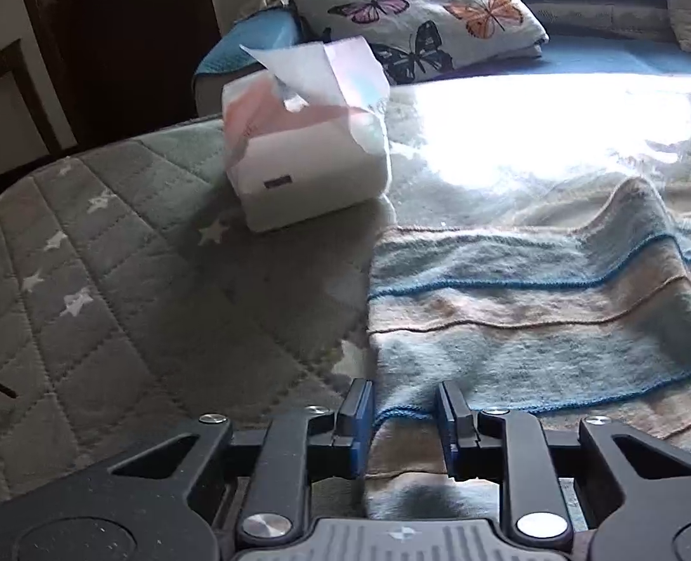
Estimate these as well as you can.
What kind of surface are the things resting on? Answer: They are on a greyish quilted cover with a pattern of white stars.
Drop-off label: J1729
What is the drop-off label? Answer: J1729
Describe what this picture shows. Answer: A robot gripper reaches toward a striped cloth on a quilted surface, with a pack of tissues behind it and a butterfly-patterned pillow in the background.
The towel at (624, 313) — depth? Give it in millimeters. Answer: About 184 mm from the camera.
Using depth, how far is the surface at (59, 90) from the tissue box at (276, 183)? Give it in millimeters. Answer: That's roughly 2184 mm.
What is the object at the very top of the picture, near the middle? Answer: A pillow with butterflies on it
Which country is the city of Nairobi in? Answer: Kenya
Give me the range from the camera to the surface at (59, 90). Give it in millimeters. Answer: I'd say 1784 mm.
